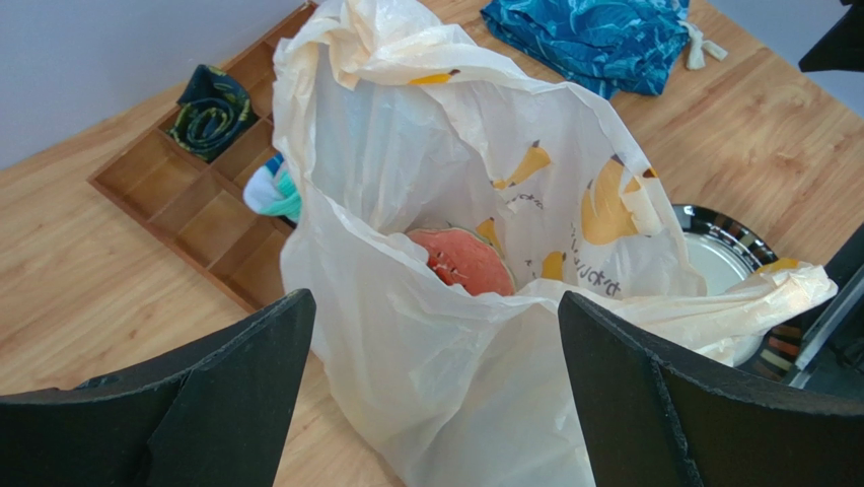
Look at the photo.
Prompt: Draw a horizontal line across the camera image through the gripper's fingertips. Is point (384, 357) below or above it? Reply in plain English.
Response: In the camera image, point (384, 357) is below the gripper's fingertips.

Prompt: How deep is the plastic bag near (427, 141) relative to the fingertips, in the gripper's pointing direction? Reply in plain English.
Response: About 145 millimeters.

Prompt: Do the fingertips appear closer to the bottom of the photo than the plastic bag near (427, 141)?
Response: Yes.

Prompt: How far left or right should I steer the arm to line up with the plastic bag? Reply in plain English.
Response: Close to 7 millimeters to the left.

